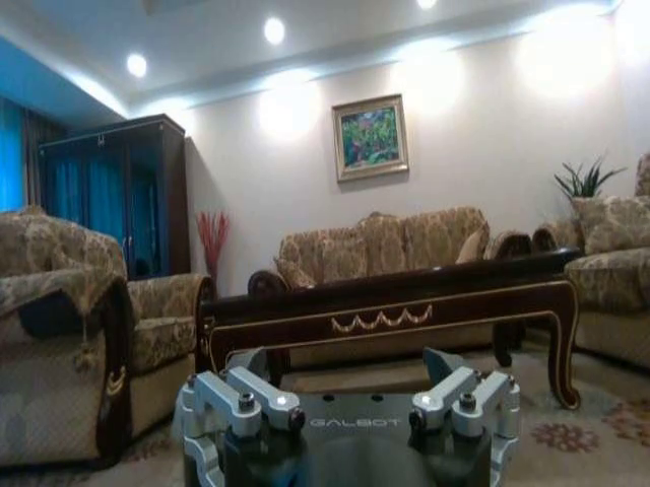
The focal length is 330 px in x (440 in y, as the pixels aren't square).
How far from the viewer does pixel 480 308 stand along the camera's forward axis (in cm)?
143.2

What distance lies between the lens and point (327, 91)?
3745 mm

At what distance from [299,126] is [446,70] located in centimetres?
167.9

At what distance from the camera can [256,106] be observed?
3848 millimetres

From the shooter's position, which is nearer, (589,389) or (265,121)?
(589,389)

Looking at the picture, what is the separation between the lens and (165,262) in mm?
3486

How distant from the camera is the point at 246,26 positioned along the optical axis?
3.295m

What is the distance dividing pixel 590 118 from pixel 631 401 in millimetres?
2837

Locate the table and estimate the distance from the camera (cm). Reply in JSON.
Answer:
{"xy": [387, 303], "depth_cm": 149.6}

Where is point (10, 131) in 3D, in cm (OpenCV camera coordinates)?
(-344.2, -94.0, 354.3)

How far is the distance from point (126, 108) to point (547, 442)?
466.7 cm

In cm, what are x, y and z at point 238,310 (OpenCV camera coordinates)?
(-43.3, 22.6, 156.9)

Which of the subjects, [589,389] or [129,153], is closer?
[589,389]

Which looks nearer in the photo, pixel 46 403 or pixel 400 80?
pixel 46 403

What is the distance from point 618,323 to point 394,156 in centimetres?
229.8

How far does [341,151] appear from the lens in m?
3.672

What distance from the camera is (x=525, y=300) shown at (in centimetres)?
140.8

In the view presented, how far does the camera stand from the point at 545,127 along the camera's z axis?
3.401 m
